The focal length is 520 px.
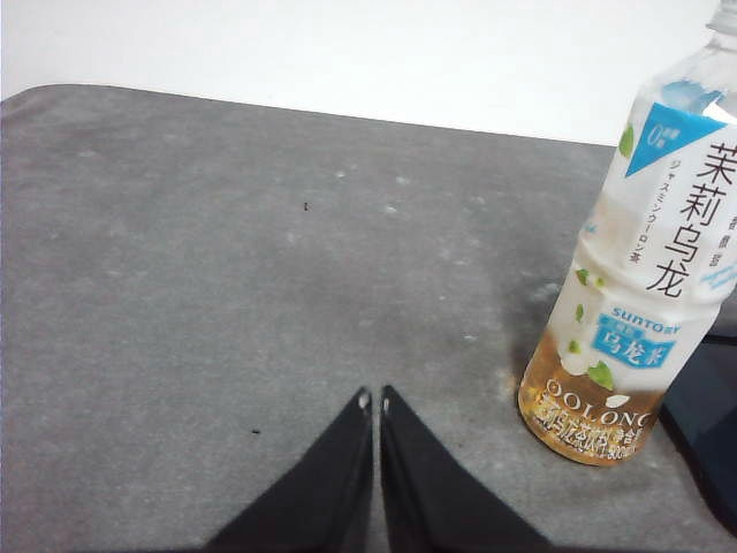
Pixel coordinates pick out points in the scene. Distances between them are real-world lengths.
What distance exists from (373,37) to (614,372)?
1.757 ft

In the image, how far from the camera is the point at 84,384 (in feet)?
0.87

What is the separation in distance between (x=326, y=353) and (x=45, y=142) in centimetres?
38.4

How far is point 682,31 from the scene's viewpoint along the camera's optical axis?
64.1cm

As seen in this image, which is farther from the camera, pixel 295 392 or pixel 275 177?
pixel 275 177

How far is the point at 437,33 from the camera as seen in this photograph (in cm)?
63.4

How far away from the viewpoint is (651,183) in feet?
0.63

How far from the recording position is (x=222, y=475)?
0.763 feet

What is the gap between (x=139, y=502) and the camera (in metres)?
0.22

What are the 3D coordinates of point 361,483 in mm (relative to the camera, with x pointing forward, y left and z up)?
(95, 3, -37)

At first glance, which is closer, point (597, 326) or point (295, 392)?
point (597, 326)

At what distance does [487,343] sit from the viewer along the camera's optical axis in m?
0.33

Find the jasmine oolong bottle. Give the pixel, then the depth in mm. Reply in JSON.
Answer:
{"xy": [638, 277], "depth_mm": 205}

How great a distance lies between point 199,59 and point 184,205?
0.30 m

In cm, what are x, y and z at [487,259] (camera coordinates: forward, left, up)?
(42.1, -8.9, 1.4)

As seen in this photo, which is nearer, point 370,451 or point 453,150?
point 370,451

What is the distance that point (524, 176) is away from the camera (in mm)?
587

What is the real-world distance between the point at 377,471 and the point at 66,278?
233 mm
